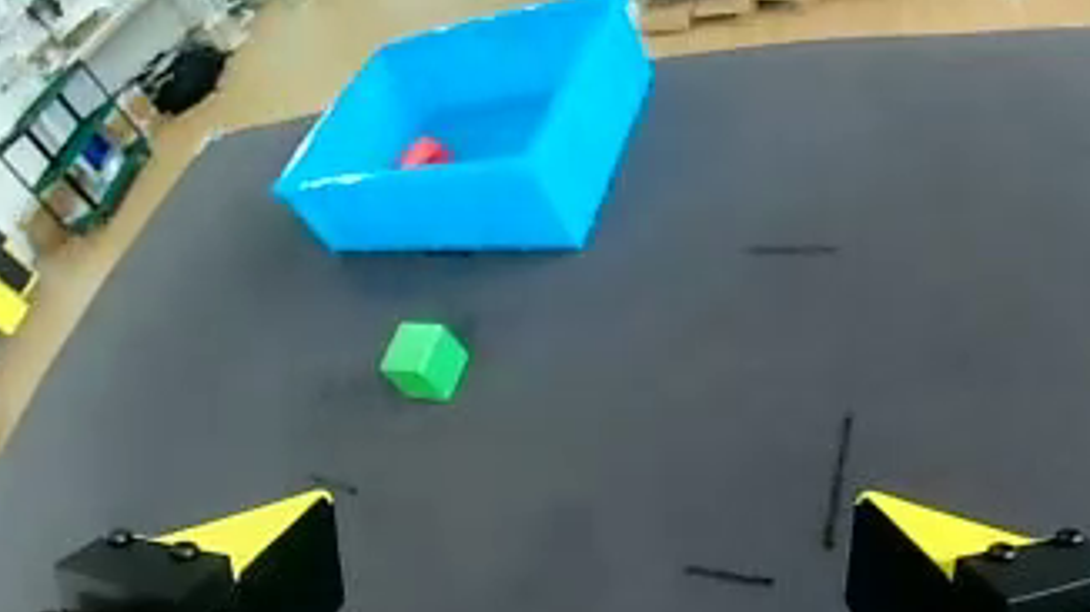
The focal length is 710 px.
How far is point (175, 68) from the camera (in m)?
3.476
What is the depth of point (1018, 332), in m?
0.269
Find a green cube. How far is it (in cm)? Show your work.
Location: (426, 359)
Opposite edges: (386, 342), (464, 381)
Apparent size = √((464 − 386)² + (381 − 342)²) = 87 px
Actual size ≈ 4.7 cm
Depth = focal length × actual size ÷ apparent size = 710 × 4.7 ÷ 87 = 38.4 cm
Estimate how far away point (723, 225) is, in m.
0.376
